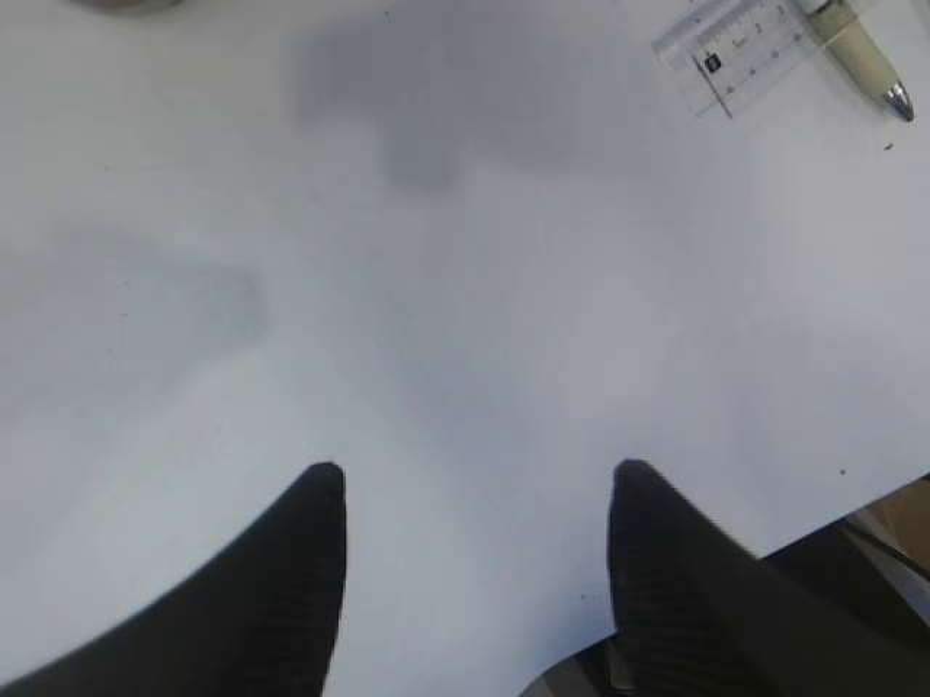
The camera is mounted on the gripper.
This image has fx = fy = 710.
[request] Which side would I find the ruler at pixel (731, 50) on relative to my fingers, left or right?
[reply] right
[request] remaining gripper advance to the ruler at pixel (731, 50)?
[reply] ~6.7 in
